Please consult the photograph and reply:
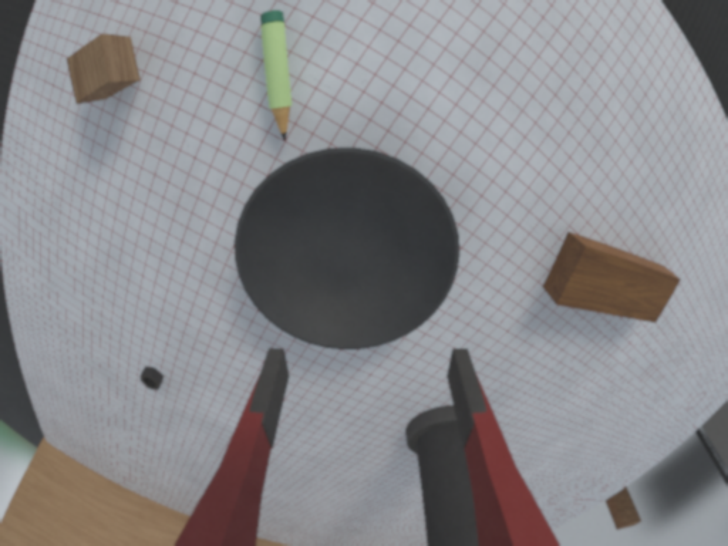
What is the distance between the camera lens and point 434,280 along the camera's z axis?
24.6 centimetres

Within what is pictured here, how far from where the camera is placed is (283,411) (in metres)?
0.36

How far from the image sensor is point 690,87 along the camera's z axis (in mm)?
178

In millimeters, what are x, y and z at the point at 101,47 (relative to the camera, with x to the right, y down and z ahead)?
(-171, -147, 140)

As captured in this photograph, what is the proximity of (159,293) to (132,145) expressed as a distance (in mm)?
137

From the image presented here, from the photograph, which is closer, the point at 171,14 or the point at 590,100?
the point at 171,14

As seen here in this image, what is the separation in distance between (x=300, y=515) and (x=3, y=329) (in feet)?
8.24

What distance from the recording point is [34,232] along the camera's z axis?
0.24 meters

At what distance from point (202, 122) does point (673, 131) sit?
15.83 inches

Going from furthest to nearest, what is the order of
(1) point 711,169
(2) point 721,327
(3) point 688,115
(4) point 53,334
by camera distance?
1. (2) point 721,327
2. (4) point 53,334
3. (1) point 711,169
4. (3) point 688,115

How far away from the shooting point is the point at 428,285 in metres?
0.25

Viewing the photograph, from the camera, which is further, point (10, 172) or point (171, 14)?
point (10, 172)

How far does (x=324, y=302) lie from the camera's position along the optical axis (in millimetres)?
272

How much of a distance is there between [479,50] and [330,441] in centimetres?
43.5

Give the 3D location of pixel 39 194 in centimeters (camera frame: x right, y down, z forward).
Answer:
(-32.1, -7.8, 22.1)

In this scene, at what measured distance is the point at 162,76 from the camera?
0.19m

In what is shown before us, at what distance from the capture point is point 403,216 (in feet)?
0.79
